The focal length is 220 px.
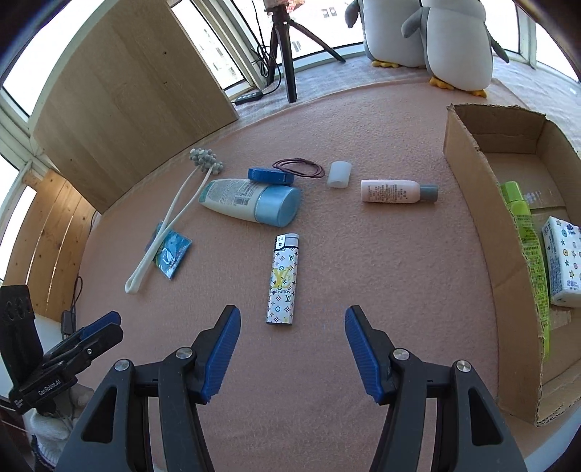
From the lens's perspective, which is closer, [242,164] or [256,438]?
[256,438]

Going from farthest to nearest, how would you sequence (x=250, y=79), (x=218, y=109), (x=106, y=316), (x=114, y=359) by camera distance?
(x=250, y=79), (x=218, y=109), (x=114, y=359), (x=106, y=316)

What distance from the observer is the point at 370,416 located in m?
0.128

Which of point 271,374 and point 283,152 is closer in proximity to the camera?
point 271,374

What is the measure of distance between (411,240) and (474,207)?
68 millimetres

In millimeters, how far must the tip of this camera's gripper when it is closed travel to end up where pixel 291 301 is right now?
53

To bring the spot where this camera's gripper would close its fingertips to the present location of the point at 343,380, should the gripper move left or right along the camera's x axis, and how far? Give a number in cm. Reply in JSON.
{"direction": "right", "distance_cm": 3.8}

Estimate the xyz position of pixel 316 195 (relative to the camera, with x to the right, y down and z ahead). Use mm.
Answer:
(25, -58, 225)

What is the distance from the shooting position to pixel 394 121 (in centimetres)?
22.8

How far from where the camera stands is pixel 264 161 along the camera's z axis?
0.915 feet

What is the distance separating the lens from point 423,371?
61 mm

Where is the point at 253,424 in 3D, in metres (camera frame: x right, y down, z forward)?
(-0.034, 0.154, 0.154)

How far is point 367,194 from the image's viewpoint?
0.612ft

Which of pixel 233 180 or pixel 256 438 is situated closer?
pixel 256 438

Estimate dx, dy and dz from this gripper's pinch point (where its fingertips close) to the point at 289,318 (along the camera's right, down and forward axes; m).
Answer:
(-0.003, 0.018, 0.047)

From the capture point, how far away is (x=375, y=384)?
0.065 m

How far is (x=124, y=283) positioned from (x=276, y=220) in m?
0.309

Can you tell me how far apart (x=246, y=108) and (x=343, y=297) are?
15.96 inches

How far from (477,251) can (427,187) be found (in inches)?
2.80

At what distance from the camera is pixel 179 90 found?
0.988ft

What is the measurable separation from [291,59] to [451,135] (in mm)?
298

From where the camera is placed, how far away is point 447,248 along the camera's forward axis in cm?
15.5

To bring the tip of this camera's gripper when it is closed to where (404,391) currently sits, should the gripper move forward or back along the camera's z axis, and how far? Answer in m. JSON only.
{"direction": "back", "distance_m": 0.075}

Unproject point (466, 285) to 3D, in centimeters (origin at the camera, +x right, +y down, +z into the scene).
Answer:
(13.9, 2.7, 13.7)

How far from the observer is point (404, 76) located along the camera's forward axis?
0.266 m

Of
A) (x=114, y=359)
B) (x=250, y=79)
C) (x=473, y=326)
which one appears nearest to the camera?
(x=473, y=326)

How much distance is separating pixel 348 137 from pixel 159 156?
41.5 cm
